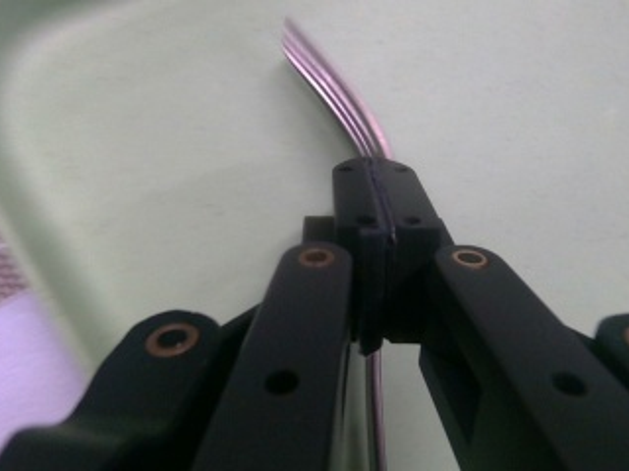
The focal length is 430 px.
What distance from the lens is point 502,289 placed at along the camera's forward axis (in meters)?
0.069

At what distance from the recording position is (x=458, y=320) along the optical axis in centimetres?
6.7

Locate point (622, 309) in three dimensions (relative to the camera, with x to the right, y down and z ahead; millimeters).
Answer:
(101, 24, 133)

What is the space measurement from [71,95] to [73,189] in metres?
0.025

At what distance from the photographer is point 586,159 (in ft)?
0.448

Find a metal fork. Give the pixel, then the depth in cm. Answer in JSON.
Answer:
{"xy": [343, 97], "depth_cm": 12.5}

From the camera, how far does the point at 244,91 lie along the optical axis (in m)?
0.121

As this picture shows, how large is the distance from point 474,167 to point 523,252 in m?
0.031

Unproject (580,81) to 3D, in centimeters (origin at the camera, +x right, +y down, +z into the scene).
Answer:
(9.1, -5.3, 13.9)

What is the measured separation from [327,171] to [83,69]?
69mm

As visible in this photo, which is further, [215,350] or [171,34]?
[171,34]

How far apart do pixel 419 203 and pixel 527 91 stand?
0.262ft

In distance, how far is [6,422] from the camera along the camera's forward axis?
0.106 meters

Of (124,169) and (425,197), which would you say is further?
(124,169)

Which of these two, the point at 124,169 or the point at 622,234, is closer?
the point at 124,169

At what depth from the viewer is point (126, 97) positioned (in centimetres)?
11.5

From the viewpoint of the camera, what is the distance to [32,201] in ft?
0.354

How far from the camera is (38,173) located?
11.0 centimetres
